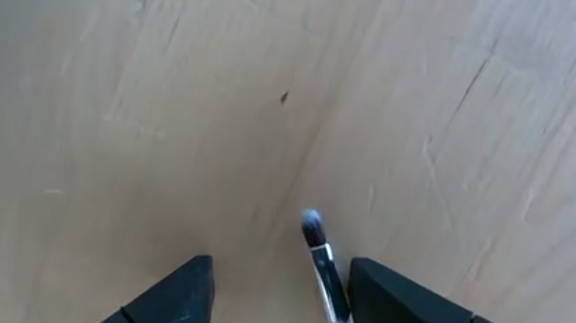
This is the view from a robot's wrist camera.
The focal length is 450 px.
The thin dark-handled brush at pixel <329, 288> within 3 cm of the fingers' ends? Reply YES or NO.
YES
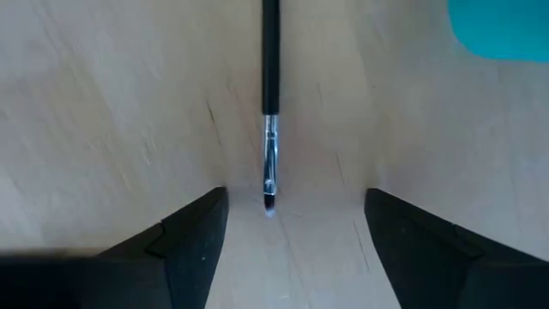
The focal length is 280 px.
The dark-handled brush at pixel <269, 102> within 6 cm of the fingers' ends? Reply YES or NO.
YES
